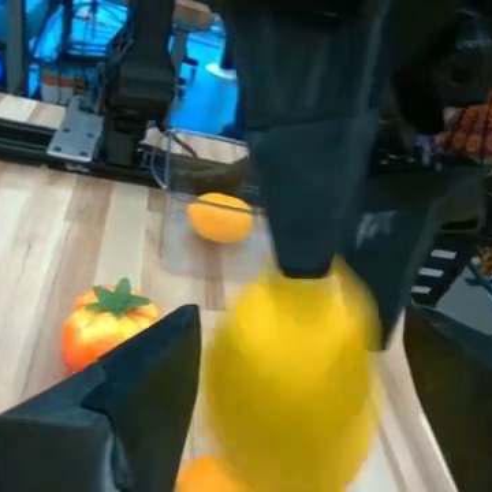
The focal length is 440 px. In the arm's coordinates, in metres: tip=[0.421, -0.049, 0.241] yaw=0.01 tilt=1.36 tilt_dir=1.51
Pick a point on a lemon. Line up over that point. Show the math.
Lemon: at (291, 369)
Spot straight below the gripper: (303, 328)
Error right in the picture: about -0.001 m
Error up in the picture: about -0.007 m
Picture right, in the arm's axes = (cos(yaw), sin(yaw)) = (cos(0.01), sin(0.01)) = (1.000, 0.010)
Picture up, in the arm's axes = (-sin(yaw), cos(yaw)) = (-0.010, 1.000)
Move = error right * picture right + error up * picture up = -0.001 * (1.000, 0.010) + (-0.007) * (-0.010, 1.000) = (-0.001, -0.007) m
Goal = tip + move = (0.421, -0.049) + (-0.001, -0.007) = (0.420, -0.056) m
Distance to move = sqrt((-0.001)^2 + (-0.007)^2) = 0.007 m
Already lined up (within 0.02 m)? 0.007 < 0.02, so yes
